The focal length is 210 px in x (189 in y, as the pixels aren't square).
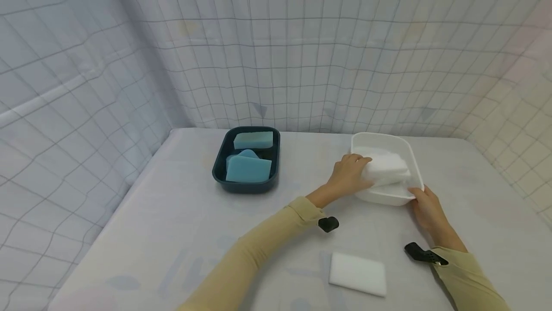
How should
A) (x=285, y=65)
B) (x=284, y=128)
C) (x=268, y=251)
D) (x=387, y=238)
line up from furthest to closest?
1. (x=284, y=128)
2. (x=285, y=65)
3. (x=387, y=238)
4. (x=268, y=251)

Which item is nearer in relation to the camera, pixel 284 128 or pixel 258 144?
pixel 258 144

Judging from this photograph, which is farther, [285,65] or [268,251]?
[285,65]

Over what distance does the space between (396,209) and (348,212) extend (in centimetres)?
12.0

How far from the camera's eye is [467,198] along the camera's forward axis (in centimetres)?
52.2

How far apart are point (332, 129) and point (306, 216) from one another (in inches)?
19.69

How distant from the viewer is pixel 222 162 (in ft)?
1.740

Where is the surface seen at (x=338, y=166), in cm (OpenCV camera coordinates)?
(12.2, 2.7, 46.8)

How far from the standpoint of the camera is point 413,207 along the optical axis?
504 mm

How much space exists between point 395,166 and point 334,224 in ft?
0.754

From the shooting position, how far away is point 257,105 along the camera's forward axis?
2.288ft

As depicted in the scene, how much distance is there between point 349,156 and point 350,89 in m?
0.293

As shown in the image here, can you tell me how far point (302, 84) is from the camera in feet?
2.124

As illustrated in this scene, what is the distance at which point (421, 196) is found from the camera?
44.8 centimetres

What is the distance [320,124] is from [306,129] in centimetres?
5.7

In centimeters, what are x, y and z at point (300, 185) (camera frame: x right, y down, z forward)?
(4.3, 9.0, 55.6)

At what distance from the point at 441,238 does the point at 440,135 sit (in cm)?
49.3

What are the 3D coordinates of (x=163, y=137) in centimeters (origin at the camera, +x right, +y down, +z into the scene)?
(-39.6, -6.5, 67.4)

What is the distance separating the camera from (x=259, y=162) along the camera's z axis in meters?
0.513

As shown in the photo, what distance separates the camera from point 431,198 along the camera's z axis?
45.3cm

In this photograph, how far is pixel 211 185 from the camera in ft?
1.828

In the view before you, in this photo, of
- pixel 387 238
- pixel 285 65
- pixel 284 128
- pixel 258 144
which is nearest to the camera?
pixel 387 238

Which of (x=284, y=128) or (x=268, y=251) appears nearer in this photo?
(x=268, y=251)
